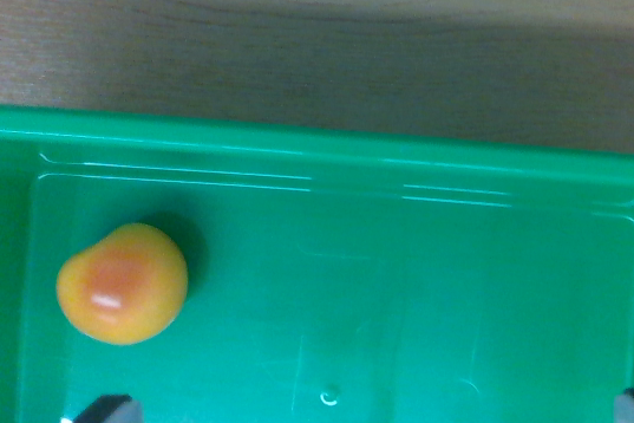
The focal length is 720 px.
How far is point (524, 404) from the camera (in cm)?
41.0
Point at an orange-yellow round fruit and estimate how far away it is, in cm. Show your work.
Location: (122, 290)
Opposite edges: (98, 243), (154, 334)
Span in pixels = √((154 − 98)² + (334 − 243)²) = 107 px
Physical span ≈ 5.3 cm
Depth = focal length × physical span / span in pixels = 720 × 5.3 / 107 = 35.7 cm
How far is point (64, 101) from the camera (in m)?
0.40
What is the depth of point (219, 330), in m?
0.40
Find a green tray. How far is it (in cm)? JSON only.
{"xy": [381, 278], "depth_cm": 40.8}
